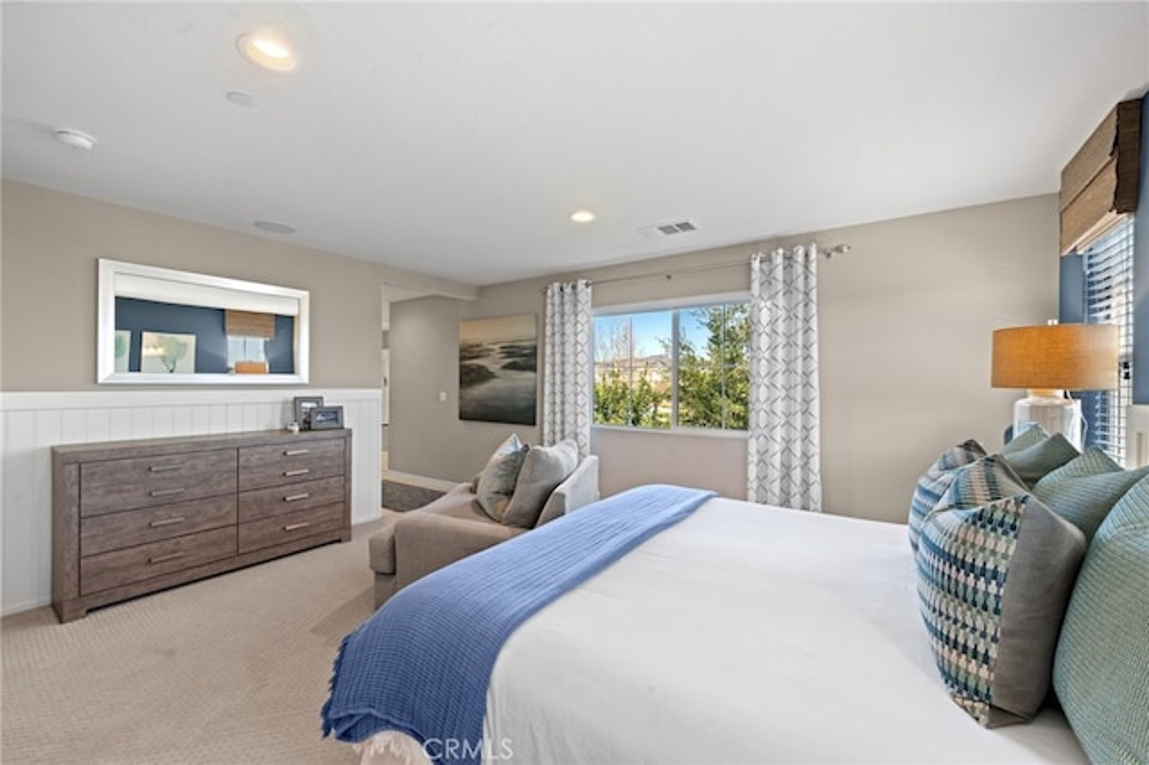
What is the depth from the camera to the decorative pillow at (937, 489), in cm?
172.3
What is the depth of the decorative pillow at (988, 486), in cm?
120.4
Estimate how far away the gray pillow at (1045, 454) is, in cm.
149.9
